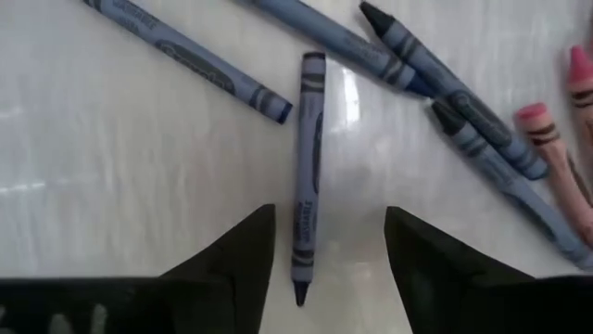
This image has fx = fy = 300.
Input: Determine the lateral and vertical displacement of the end effector required to align it with the blue crayon near (132, 18) in the gripper's frame. In metres, please. Round it.
Output: 0.06 to the left; 0.07 up
Input: I need the approach-axis distance from the fingertips to the blue crayon near (132, 18). In metres, please. Round it. Number only.
Output: 0.01
